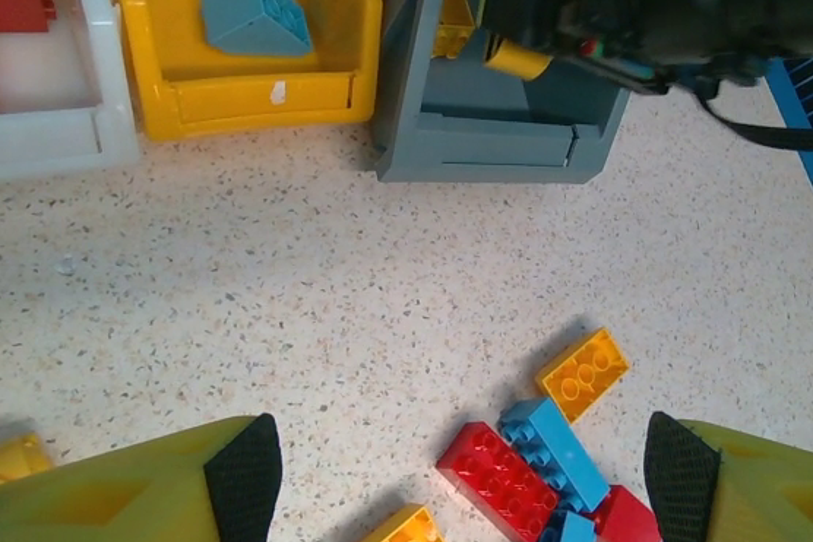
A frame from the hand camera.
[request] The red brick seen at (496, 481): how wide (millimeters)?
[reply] 35mm.
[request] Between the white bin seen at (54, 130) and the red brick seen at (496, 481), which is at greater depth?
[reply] The red brick.
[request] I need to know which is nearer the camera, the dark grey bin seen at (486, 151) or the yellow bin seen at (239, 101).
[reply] The yellow bin.
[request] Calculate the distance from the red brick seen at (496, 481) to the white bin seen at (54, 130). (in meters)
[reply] 0.265m.
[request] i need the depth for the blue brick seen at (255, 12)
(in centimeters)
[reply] 30.6cm.
